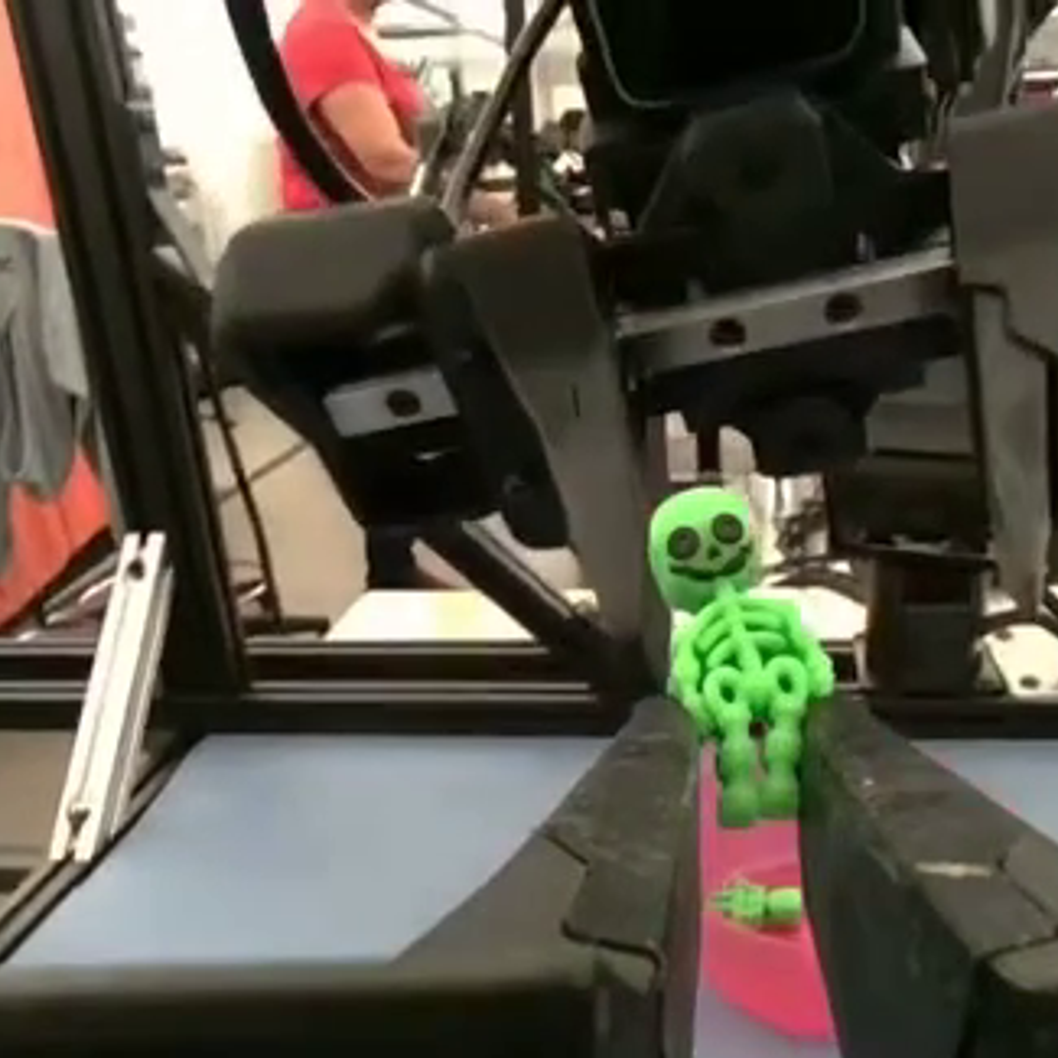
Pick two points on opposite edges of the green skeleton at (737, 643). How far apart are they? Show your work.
Real size ≈ 3.4 cm
Edge pixels: (681, 492), (797, 800)
Size in pixels = √((797 − 681)² + (800 − 492)²) = 329 px
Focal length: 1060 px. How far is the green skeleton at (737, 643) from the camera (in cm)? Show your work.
Distance = focal length × real size ÷ size in pixels = 1060 × 3.4 ÷ 329 = 11.0 cm
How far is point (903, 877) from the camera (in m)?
0.072
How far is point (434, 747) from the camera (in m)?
0.516
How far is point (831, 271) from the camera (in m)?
0.184
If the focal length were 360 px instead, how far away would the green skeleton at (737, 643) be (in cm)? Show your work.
Distance = focal length × real size ÷ size in pixels = 360 × 3.4 ÷ 329 = 3.7 cm
